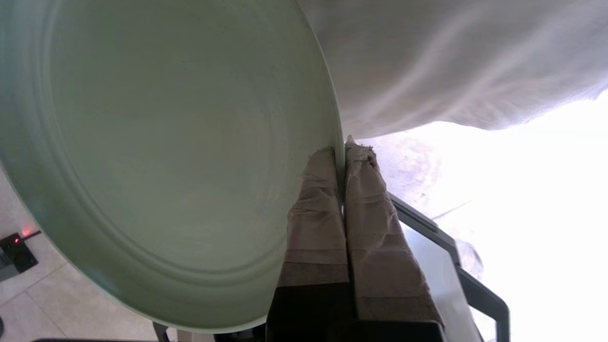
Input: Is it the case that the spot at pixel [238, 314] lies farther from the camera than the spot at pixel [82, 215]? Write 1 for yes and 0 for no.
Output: 0
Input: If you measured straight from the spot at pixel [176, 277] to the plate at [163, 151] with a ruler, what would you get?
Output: Around 76 mm.
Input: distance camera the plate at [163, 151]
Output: Around 196 mm.
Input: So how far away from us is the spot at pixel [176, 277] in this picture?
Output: Around 199 mm.
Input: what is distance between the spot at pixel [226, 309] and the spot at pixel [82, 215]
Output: Around 107 mm.
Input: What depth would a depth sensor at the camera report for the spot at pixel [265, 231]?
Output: Around 182 mm.
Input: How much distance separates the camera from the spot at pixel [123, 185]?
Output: Around 204 mm.
